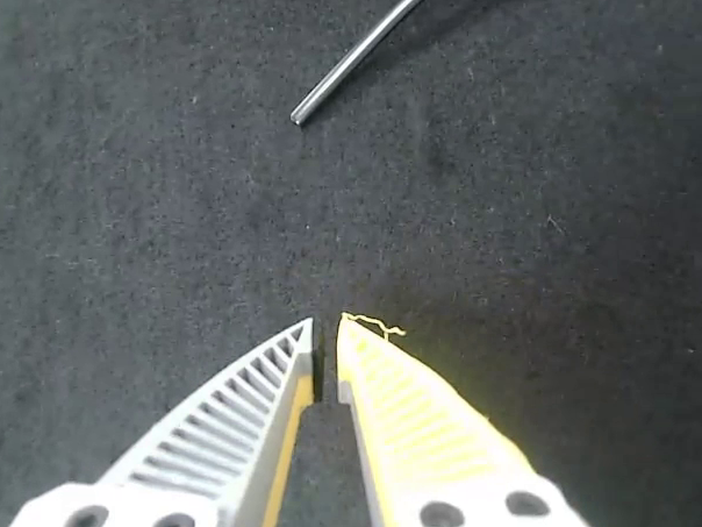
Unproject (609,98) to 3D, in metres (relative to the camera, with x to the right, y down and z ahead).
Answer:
(0.071, -0.045, 0.145)

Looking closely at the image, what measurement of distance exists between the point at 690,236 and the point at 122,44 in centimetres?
17.7

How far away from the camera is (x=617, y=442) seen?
0.13 metres

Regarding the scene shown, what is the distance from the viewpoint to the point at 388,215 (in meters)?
0.15

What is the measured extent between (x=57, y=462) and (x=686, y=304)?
17.6 cm

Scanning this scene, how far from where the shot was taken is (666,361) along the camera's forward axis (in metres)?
0.13

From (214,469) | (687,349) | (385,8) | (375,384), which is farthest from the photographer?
(385,8)

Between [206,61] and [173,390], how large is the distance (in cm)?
10.1

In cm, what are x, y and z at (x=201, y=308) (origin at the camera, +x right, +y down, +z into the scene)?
(-4.3, 1.3, 15.3)

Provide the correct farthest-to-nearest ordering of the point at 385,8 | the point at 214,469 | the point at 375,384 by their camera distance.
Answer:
1. the point at 385,8
2. the point at 375,384
3. the point at 214,469

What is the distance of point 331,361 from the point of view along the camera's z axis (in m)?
0.14

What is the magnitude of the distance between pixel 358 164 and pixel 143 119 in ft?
0.23

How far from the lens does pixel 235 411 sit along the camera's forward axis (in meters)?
0.10

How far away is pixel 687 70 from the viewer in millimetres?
144

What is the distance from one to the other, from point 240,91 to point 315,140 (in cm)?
2.9

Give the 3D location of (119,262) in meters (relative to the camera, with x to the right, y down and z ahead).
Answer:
(-0.070, 0.000, 0.159)

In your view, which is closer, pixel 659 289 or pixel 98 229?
pixel 659 289

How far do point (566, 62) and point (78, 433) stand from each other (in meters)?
0.17

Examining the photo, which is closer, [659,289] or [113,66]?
[659,289]

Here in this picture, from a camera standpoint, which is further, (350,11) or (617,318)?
(350,11)

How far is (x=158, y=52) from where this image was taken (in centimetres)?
16.8

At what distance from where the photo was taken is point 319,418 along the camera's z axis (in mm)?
143

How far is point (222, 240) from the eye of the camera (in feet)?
0.51
